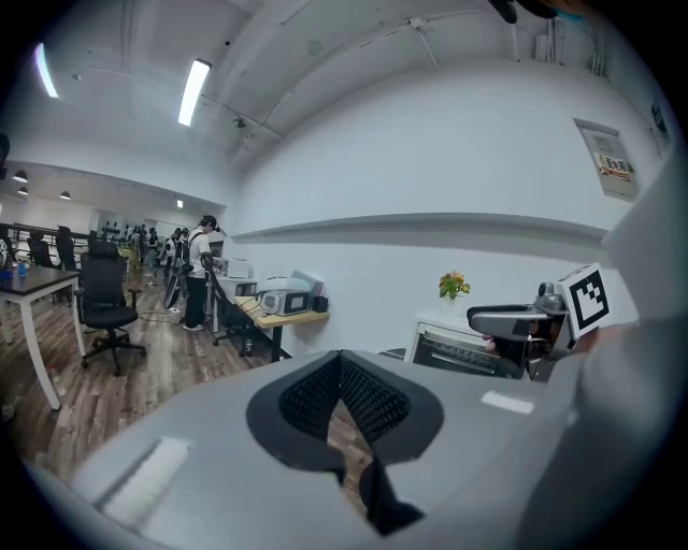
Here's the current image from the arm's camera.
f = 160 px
(1) Report the point-to-point distance between the spot at (312, 290) and the spot at (432, 304). Use cm. Use a full sentence.
Solution: The estimated distance from the spot at (432, 304) to the spot at (312, 290) is 88.8 centimeters.
(2) Does the camera see the spot at (432, 304) from a shorter distance than the spot at (312, 290)? Reply YES or NO.
Solution: YES
(3) Compute the depth of the spot at (442, 359) in camera coordinates. Use cm. Use a full sentence.
Solution: In camera coordinates, the spot at (442, 359) has a depth of 53.6 centimeters.
(4) How do the spot at (354, 309) and the spot at (235, 143) compare, which is closer to the camera? Use a full sentence.
Solution: Weighing the spot at (354, 309) against the spot at (235, 143) for camera distance, the nearer is the spot at (354, 309).
(5) Give me the direct distance from the spot at (442, 359) to the spot at (390, 265). Use cm. Use a full sentence.
Solution: Measured point to point, the spot at (442, 359) and the spot at (390, 265) are 66.5 centimeters apart.
